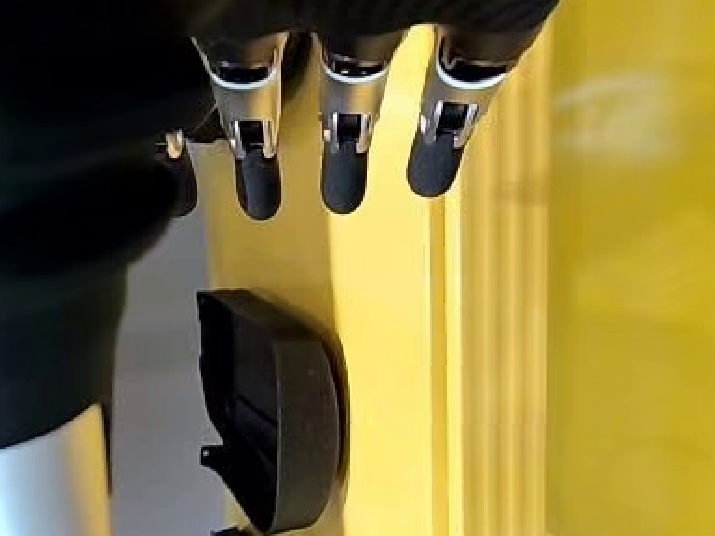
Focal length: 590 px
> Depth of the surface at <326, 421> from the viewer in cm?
Roughly 34.3 cm from the viewpoint.
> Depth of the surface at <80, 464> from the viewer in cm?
Roughly 6.6 cm from the viewpoint.
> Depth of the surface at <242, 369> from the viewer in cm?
Roughly 52.9 cm from the viewpoint.
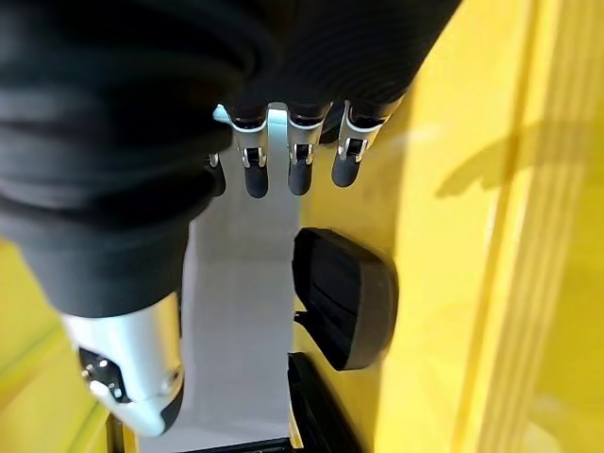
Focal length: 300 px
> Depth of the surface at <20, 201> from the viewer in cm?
Roughly 4.9 cm from the viewpoint.
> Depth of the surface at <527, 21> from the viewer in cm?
Roughly 18.1 cm from the viewpoint.
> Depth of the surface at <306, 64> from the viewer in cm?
Roughly 7.3 cm from the viewpoint.
